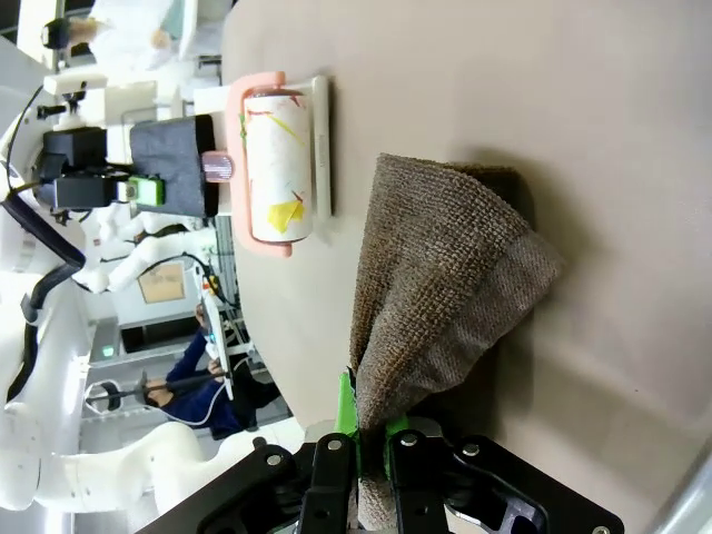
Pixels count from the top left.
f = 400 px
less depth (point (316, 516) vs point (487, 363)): Point (316, 516)
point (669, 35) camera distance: 7.7 cm
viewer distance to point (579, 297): 13.1 cm
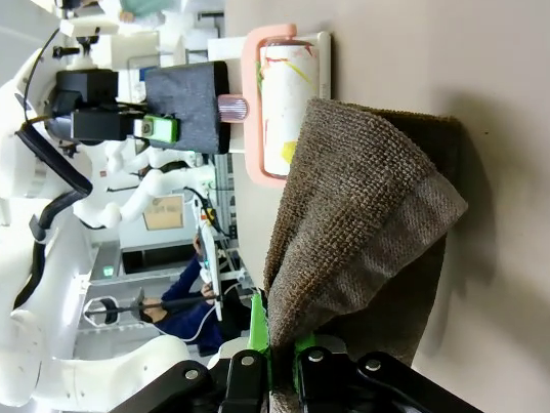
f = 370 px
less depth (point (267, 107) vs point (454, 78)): Point (454, 78)
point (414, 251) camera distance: 12.2 cm
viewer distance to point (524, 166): 13.3 cm
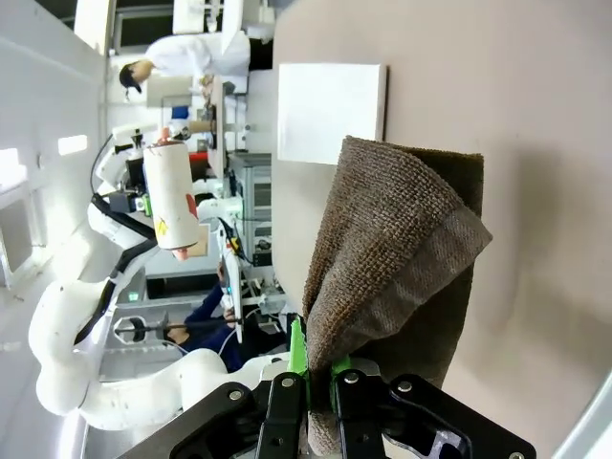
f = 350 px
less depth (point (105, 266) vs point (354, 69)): Point (354, 69)
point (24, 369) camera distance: 191.0 cm
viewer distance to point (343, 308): 10.9 cm
